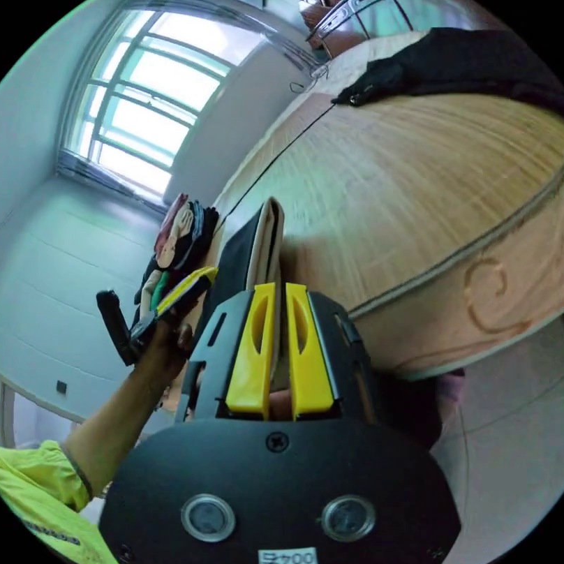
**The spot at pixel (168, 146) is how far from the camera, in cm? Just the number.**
192.0

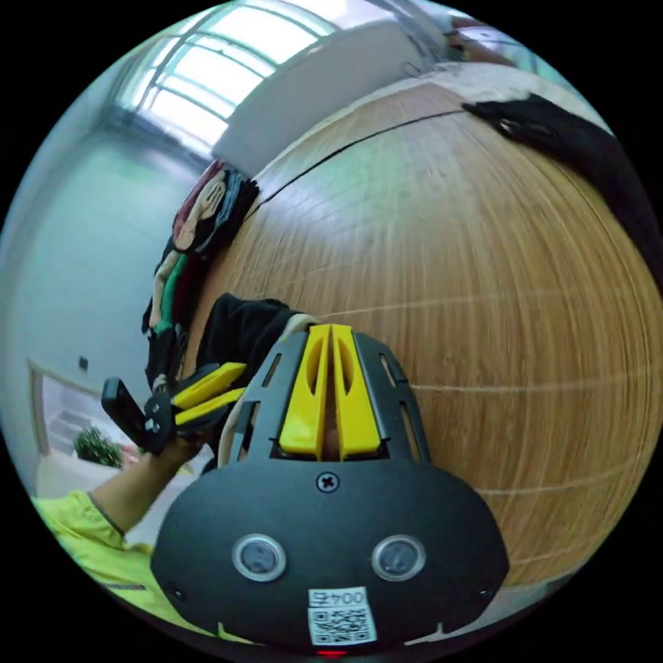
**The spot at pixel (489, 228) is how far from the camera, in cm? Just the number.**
12.9

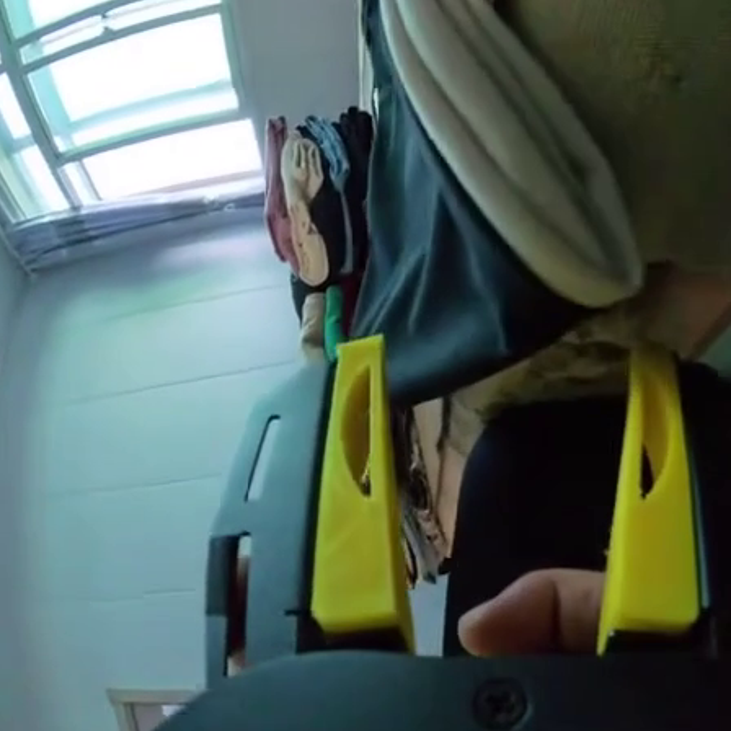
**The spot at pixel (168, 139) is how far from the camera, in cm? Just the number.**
266.1

